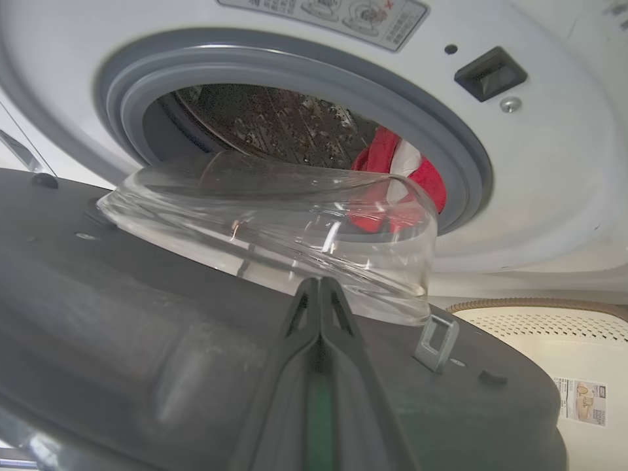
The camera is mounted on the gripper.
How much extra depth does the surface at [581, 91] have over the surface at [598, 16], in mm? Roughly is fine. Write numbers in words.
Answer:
Thirty-one millimetres.
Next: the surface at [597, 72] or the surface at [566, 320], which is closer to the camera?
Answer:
The surface at [597, 72].
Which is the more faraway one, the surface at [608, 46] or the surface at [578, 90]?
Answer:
The surface at [578, 90].
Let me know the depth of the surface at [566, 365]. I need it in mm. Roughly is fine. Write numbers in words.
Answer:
Four hundred forty-two millimetres.
